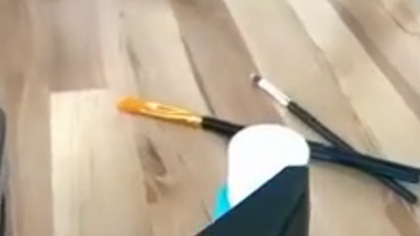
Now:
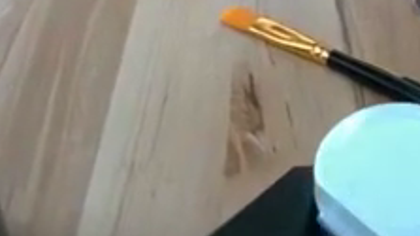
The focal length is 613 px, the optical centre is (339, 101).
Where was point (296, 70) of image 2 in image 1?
[180, 133]
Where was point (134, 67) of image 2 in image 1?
[63, 145]
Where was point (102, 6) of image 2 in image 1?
[25, 108]
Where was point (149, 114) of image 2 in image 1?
[83, 174]
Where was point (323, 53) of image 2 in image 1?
[197, 120]
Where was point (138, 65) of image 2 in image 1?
[65, 144]
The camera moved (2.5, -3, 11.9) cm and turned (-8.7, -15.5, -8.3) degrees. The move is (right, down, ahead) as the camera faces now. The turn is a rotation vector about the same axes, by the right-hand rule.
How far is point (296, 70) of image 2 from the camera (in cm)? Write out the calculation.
Same point in image 1: (180, 133)
Lens distortion: small
With the camera's turn undone = (180, 133) rotated by (8.7, 15.5, 8.3) degrees = (352, 29)
Parallax in x = 352 - 296 = 56 px
Pixels from centre = 352 - 339 = 13 px
Depth = (focal length · move right - pixels from centre · move ahead) / parallax = (613 · 2.5 - 13 · 11.9) / 56 = (1532.5 - 154.7) / 56 = 1377.8 / 56 = 24.6 cm
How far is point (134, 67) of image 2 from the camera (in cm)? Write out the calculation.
Same point in image 1: (63, 145)
Lens distortion: small
With the camera's turn undone = (63, 145) rotated by (8.7, 15.5, 8.3) degrees = (247, 26)
Parallax in x = 247 - 134 = 113 px
Pixels from centre = 247 - 339 = -92 px
Depth = (focal length · move right - pixels from centre · move ahead) / parallax = (613 · 2.5 - (-92) · 11.9) / 113 = (1532.5 - (-1094.8)) / 113 = 2627.3 / 113 = 23.3 cm
